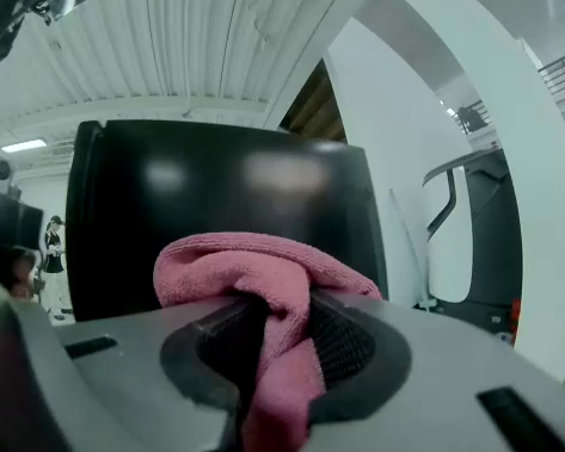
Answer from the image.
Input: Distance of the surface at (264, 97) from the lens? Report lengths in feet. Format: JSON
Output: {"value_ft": 7.0}
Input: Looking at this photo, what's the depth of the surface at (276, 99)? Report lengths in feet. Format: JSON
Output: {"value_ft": 6.2}
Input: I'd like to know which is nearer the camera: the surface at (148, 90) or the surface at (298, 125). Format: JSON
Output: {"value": "surface at (148, 90)"}
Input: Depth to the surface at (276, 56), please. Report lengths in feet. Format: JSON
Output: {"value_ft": 4.8}
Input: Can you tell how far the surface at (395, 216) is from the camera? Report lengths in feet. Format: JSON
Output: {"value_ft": 4.0}
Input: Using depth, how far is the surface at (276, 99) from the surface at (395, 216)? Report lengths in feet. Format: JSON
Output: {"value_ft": 6.2}
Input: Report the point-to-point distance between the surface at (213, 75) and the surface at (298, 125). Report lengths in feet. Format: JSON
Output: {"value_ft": 4.8}
